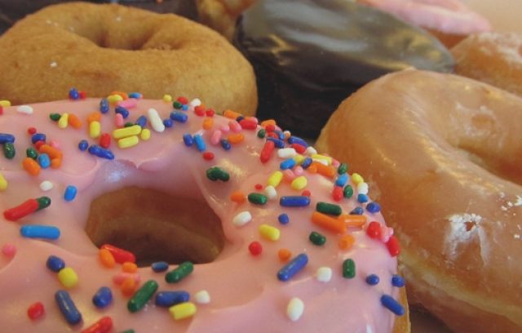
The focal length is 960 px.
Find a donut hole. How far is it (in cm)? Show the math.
Pixel: (155, 225)
Opposite edges: (90, 214), (223, 238)
Apparent size = √((223 - 90)² + (238 - 214)²) = 135 px
True size ≈ 3.2 cm
Distance from the camera = focal length · true size / apparent size = 960 · 3.2 / 135 = 22.8 cm
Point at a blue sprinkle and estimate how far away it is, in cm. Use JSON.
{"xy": [40, 232], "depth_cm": 17.8}
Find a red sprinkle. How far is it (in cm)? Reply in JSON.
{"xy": [120, 254], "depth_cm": 18.3}
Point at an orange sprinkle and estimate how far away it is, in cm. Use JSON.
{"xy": [329, 223], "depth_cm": 19.0}
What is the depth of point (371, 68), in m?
0.307
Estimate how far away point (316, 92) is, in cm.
30.9
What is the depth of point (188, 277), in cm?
17.7
